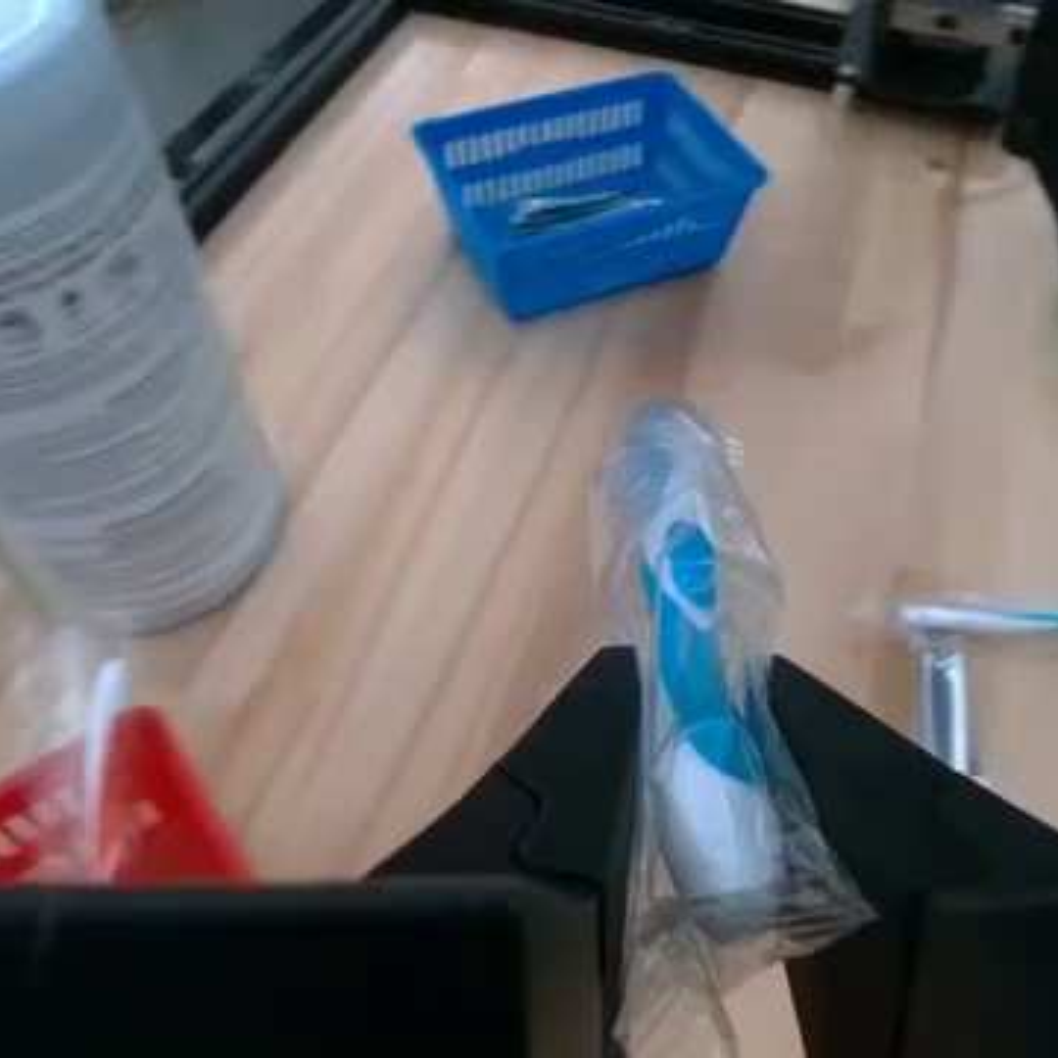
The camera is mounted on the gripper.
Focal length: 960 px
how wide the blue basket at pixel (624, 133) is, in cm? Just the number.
15.6
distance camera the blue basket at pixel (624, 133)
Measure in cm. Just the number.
53.8
